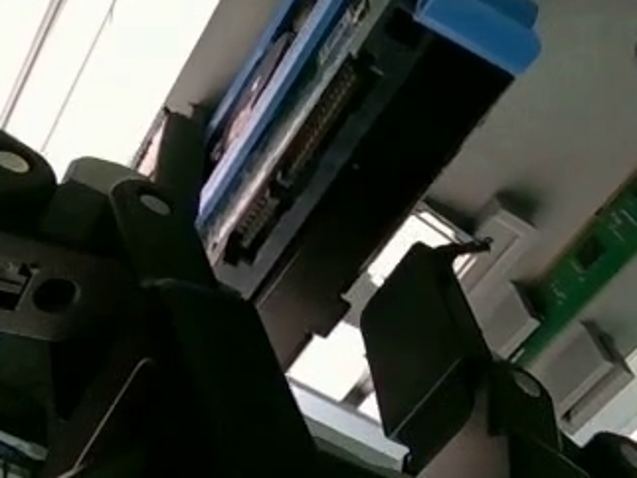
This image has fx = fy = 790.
What's the range from the camera to the spot at <636, 263> (mm)? Return JSON.
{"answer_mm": 306}
distance camera the spot at <355, 230>
I need it in mm. Return JSON.
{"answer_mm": 129}
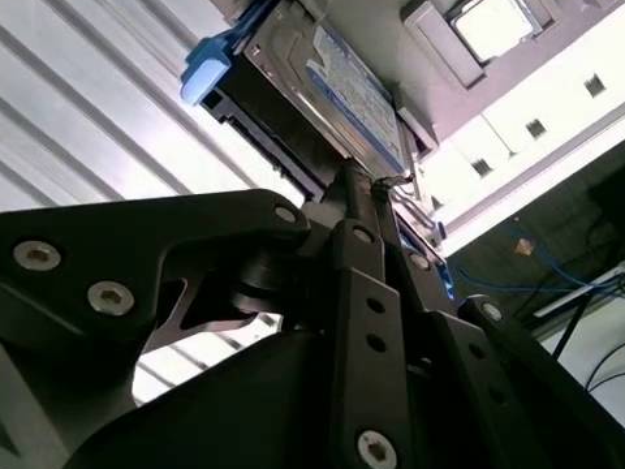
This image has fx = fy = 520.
What's the range from the camera to the spot at <516, 396> (mm)? Return JSON.
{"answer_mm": 85}
distance camera the spot at <530, 344>
I need it in mm. Return JSON.
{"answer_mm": 111}
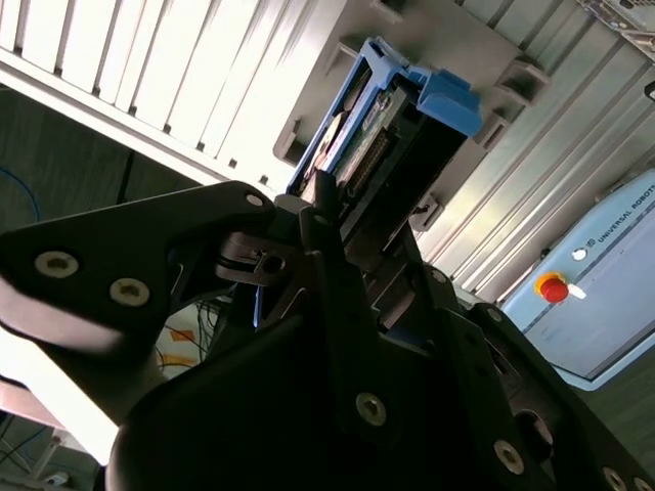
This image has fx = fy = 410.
What's the range from the camera to the spot at <219, 317> (mm)? Return JSON.
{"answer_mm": 1371}
distance camera the spot at <227, 167>
I need it in mm. Return JSON.
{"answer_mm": 469}
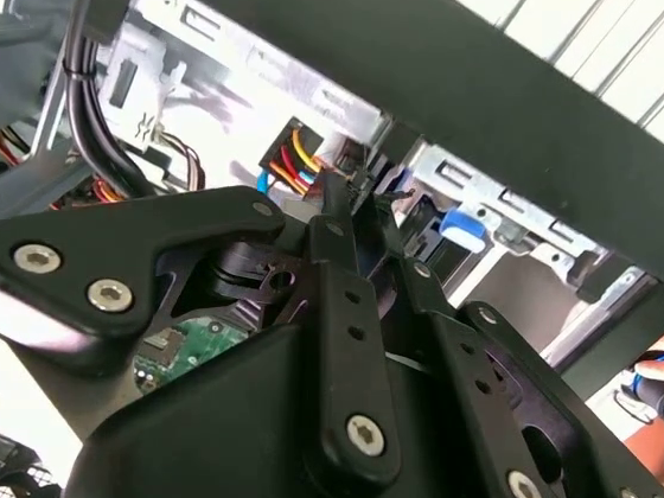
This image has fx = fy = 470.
What's the range from the camera to the spot at <344, 64> (mm)? Return JSON.
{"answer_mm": 135}
distance camera the spot at <553, 66>
I need it in mm. Return JSON.
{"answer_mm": 136}
